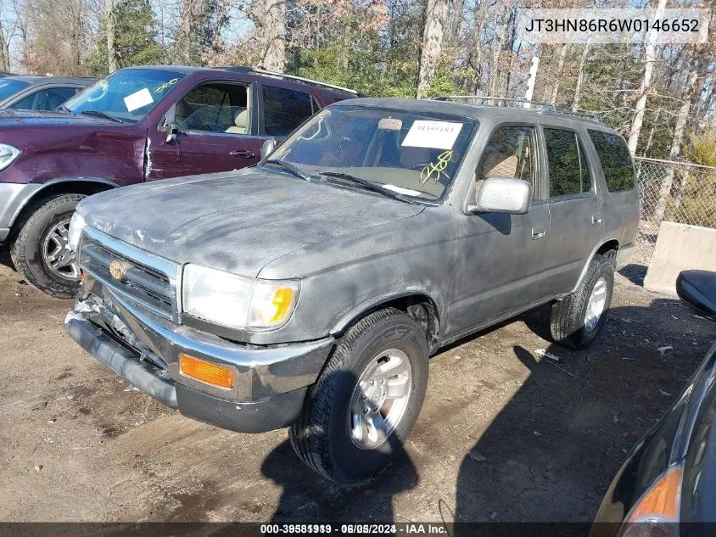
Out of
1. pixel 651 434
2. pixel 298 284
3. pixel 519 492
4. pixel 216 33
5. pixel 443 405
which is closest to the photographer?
pixel 651 434

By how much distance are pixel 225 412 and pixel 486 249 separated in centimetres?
190

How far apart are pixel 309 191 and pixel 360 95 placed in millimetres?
4016

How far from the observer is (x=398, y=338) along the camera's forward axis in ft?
9.76

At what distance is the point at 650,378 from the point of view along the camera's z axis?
4.83 metres

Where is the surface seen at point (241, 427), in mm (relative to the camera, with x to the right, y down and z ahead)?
(-501, 681, 2486)

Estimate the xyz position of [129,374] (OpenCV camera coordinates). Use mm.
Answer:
(-1091, 506, 2763)

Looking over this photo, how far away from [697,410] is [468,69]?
20.2 meters

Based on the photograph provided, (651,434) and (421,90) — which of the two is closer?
(651,434)

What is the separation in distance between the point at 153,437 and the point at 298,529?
1.10 meters

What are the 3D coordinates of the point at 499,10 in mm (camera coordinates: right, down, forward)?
(5744, -10488, 23567)

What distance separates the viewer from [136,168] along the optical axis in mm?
5237

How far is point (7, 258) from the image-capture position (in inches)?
242

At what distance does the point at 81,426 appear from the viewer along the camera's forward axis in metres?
3.34

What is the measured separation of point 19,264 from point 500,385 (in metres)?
4.05

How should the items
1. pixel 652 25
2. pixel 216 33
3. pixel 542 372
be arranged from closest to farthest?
pixel 542 372
pixel 652 25
pixel 216 33

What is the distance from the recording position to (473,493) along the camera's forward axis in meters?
3.08

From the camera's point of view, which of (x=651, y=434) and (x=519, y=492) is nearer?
(x=651, y=434)

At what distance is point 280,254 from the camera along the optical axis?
2.51m

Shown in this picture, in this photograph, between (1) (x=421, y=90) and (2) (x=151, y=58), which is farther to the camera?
(2) (x=151, y=58)

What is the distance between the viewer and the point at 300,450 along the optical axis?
277cm

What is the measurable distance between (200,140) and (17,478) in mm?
3616

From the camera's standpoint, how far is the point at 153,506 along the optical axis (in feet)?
9.02
